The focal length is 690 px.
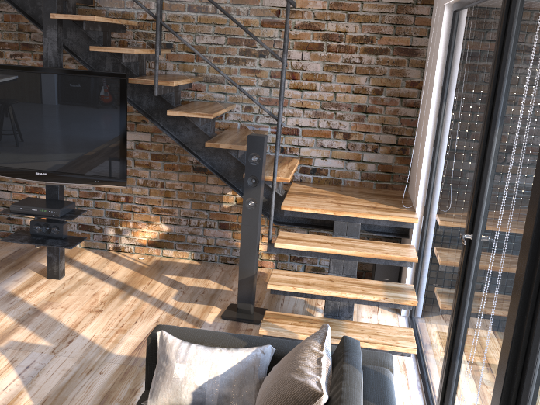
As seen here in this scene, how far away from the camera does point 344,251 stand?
168 inches

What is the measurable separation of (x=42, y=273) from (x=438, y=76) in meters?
3.12

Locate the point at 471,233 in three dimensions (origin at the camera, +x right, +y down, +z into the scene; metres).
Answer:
(0.86, 0.14, 2.99)

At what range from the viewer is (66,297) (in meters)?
4.62

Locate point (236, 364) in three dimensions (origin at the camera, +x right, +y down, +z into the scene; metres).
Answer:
(-0.13, 0.62, 2.58)

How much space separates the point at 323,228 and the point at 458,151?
149 cm

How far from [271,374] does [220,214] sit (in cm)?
316

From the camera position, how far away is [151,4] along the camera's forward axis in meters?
4.29

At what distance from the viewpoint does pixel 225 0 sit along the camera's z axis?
167 inches

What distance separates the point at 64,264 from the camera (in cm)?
501

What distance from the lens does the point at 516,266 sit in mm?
2293

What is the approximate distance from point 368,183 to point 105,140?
203cm

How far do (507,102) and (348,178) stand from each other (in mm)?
2650

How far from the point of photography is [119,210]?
563 centimetres

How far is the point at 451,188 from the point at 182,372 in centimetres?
187

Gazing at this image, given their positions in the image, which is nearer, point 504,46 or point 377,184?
point 504,46

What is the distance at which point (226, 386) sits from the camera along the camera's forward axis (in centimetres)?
255

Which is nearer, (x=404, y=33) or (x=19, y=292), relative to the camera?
(x=19, y=292)

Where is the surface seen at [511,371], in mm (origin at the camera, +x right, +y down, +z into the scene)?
(713, 499, 2046)

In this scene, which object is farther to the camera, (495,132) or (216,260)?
(216,260)

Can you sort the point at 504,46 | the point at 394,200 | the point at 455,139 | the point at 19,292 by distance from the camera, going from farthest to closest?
the point at 394,200 → the point at 19,292 → the point at 455,139 → the point at 504,46

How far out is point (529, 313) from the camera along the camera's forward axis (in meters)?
1.96

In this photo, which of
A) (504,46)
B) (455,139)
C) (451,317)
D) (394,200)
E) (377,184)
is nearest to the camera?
(504,46)
